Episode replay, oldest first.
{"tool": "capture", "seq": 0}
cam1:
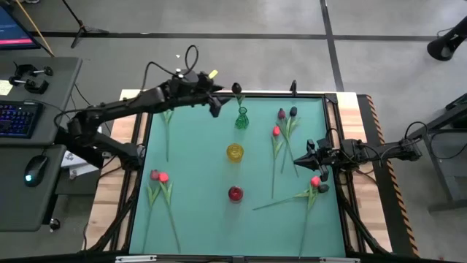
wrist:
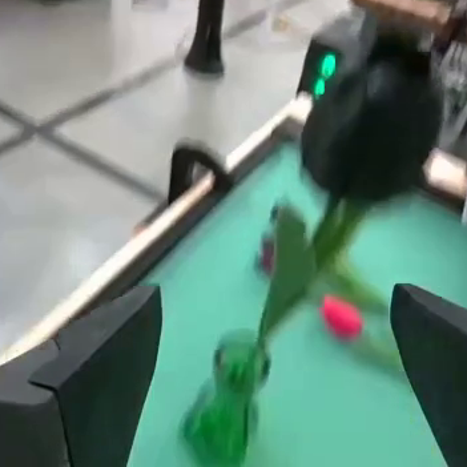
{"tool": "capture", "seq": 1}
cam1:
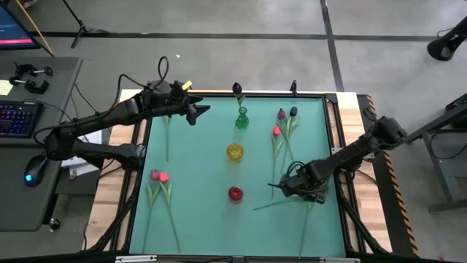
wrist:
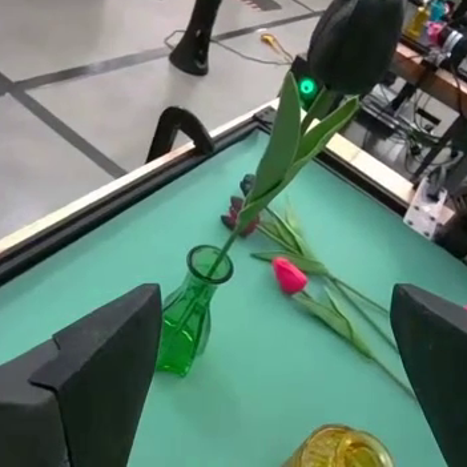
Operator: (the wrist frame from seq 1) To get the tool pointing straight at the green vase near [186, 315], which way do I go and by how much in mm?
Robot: In the wrist camera view, aligning the jaws with the green vase near [186, 315] takes a move of 57 mm to the left and 133 mm down.
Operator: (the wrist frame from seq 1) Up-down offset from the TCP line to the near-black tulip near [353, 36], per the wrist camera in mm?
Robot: In the eye-in-hand camera, the up/down gap between the gripper's aim and the near-black tulip near [353, 36] is 69 mm up.
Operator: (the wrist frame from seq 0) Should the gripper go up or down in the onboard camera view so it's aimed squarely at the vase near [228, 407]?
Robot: In the camera picture, the vertical way to aim at the vase near [228, 407] is down.
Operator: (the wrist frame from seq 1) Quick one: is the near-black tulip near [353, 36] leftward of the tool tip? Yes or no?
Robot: No
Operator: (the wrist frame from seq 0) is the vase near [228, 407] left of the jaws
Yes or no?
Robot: Yes
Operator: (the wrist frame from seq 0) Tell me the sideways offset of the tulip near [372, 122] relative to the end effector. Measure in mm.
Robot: Seen from the wrist camera, the tulip near [372, 122] is offset from the fingertips by 18 mm to the right.
